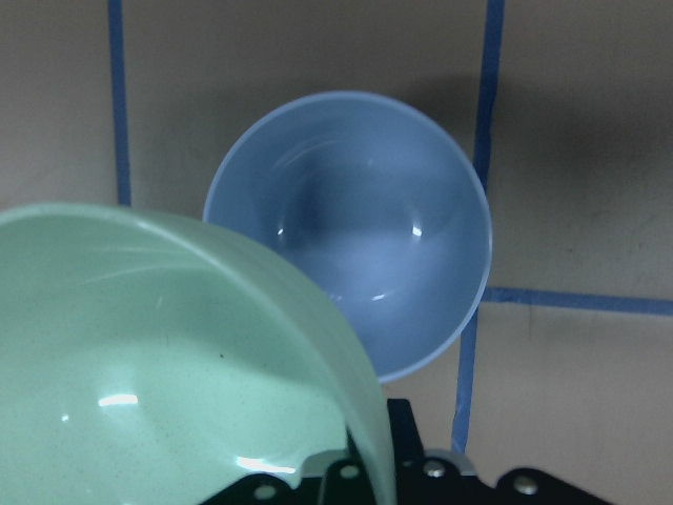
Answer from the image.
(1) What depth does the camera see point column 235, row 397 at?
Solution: Point column 235, row 397 sits about 7.7 inches away.
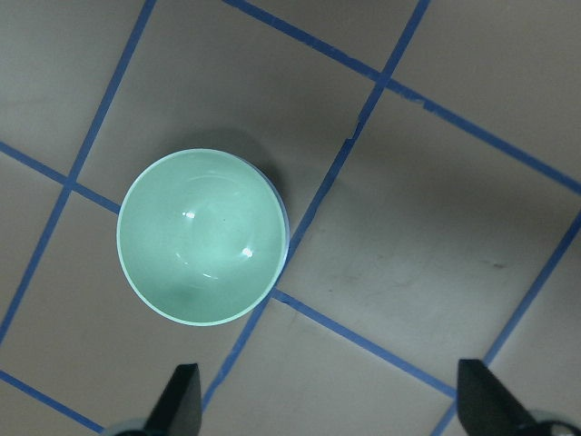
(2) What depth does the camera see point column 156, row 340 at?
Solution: Point column 156, row 340 sits about 18.1 inches away.
